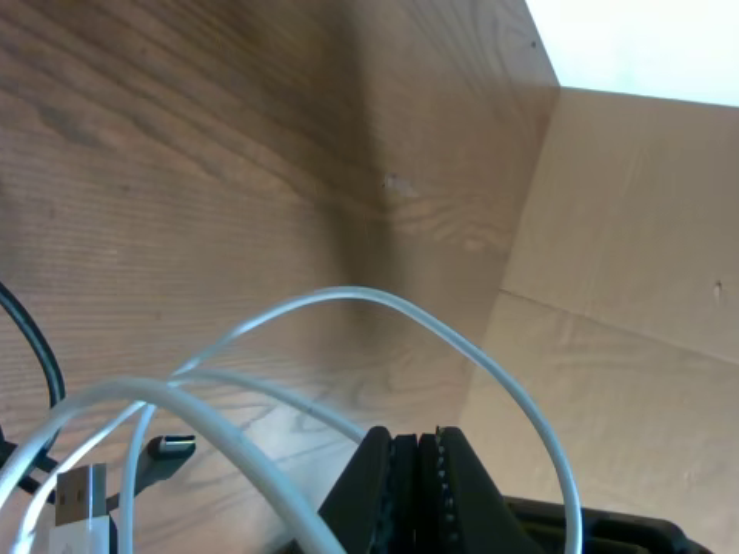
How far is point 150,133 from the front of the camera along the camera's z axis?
286mm

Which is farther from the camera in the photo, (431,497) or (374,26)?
(374,26)

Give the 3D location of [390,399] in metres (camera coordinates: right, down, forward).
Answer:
(0.030, 0.169, 0.689)

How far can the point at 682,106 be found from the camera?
83.1 cm

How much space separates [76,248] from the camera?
0.893ft

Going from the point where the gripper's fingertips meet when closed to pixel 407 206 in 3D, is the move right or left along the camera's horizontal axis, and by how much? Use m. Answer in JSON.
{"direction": "right", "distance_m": 0.036}

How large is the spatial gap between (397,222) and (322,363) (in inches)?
6.84

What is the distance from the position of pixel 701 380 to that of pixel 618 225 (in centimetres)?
30.7

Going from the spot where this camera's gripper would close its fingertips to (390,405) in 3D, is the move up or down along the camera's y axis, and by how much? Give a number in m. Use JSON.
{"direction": "down", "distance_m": 0.145}

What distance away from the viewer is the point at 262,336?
419mm

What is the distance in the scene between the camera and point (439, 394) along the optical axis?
0.869m

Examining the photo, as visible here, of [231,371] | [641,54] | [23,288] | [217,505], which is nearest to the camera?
[23,288]

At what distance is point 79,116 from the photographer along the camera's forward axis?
25.4 cm

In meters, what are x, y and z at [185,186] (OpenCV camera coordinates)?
(-0.111, -0.055, 0.316)

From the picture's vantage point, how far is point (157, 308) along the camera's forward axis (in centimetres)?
32.6

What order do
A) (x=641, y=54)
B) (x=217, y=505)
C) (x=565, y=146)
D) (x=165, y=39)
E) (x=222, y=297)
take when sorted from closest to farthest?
(x=165, y=39), (x=222, y=297), (x=217, y=505), (x=641, y=54), (x=565, y=146)

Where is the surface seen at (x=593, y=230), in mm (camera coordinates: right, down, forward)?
(420, -88, 902)

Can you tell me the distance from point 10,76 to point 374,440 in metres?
0.238

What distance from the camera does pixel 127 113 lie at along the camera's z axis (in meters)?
0.273

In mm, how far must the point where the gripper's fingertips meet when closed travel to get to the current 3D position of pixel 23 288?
240

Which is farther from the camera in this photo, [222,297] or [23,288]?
[222,297]

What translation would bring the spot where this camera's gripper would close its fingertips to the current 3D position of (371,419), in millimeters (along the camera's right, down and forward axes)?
(-4, 152, 560)

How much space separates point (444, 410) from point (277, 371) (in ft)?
1.790

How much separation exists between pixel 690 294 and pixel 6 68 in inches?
36.74

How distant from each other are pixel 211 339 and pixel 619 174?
802mm

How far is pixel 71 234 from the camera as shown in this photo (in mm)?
268

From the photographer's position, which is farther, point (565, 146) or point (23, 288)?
point (565, 146)
